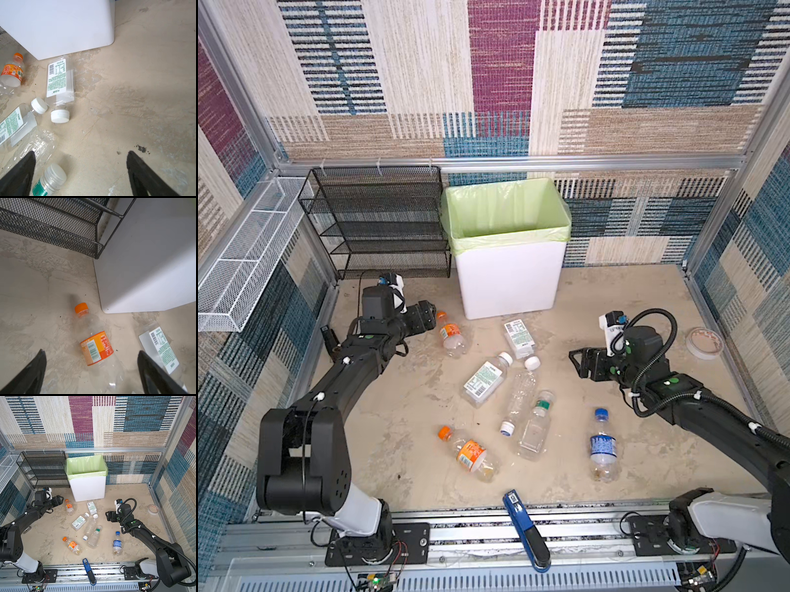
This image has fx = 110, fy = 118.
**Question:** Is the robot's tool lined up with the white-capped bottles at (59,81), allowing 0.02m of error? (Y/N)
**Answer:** N

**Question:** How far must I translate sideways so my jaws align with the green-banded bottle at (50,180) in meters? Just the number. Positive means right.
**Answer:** -0.052

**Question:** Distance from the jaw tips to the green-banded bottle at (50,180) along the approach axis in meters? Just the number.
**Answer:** 0.048

